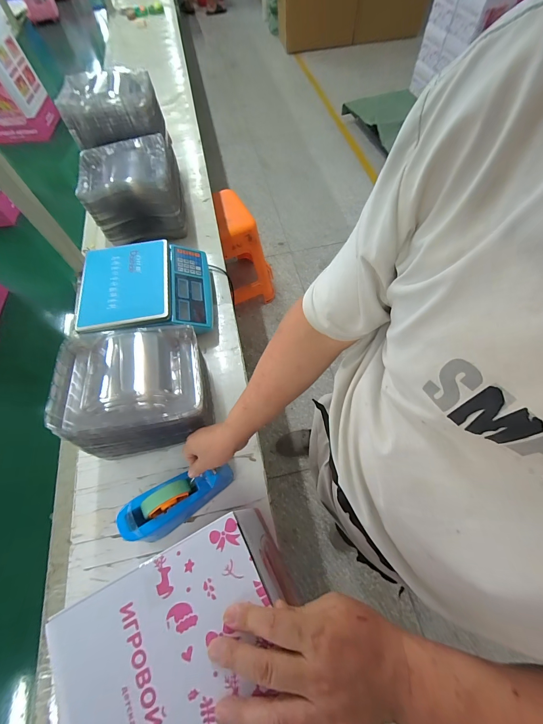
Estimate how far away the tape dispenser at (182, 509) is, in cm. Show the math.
Endpoints: (118, 532), (233, 472)
True size ≈ 24.7 cm
Apparent size = √((233 − 118)² + (532 − 472)²) = 130 px
Focal length ≈ 290 px
Distance from the camera = focal length × true size ÷ apparent size = 290 × 24.7 ÷ 130 = 55.1 cm
